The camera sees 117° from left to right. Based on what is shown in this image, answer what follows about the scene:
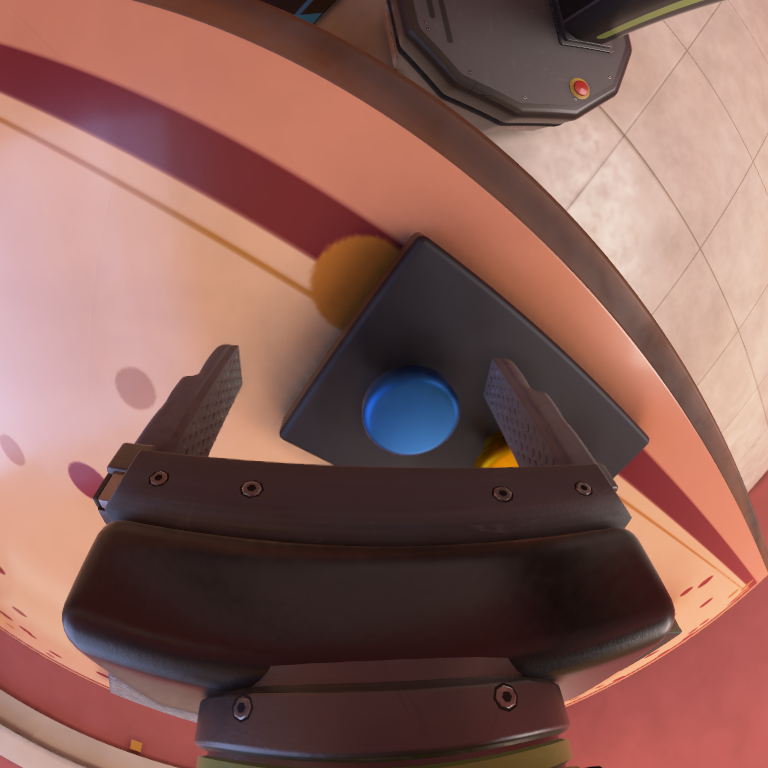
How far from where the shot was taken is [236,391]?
15.3 cm

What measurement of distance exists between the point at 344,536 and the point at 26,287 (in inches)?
10.17

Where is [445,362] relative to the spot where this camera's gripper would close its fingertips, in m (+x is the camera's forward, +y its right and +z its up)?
(0.018, 0.038, 0.005)

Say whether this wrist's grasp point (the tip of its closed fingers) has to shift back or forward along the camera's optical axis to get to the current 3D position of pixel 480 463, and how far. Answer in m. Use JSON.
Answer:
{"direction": "forward", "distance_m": 0.021}

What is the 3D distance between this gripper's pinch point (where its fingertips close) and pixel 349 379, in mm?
22

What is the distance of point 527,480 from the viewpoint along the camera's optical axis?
7.7 centimetres

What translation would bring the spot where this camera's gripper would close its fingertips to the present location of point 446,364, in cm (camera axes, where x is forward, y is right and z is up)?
(1.9, 3.8, 0.4)

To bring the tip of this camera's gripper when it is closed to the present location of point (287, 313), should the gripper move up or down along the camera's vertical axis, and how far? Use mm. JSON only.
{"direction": "up", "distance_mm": 30}

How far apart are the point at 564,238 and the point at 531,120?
2.104ft

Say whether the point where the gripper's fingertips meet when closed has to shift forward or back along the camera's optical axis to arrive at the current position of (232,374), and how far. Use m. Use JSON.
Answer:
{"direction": "back", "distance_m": 0.019}

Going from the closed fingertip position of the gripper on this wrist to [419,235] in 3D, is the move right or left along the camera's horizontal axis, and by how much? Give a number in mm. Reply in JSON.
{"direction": "right", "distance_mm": 23}

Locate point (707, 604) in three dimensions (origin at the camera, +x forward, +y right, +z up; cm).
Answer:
(56.9, 80.1, -54.6)

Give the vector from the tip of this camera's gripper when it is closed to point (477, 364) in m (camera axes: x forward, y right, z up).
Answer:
(0.020, 0.054, 0.004)

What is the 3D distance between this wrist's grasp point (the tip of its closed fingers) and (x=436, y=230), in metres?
0.076

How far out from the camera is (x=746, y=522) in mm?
374

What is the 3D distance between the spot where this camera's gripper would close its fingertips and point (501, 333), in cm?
6.9

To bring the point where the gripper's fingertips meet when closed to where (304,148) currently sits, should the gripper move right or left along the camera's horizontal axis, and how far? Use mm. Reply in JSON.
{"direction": "left", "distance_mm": 28}

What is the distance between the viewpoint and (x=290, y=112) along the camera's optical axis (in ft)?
0.448

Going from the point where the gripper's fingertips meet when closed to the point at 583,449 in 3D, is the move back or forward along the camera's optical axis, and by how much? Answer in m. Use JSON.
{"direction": "back", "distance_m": 0.056}

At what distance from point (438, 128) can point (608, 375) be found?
0.590 feet
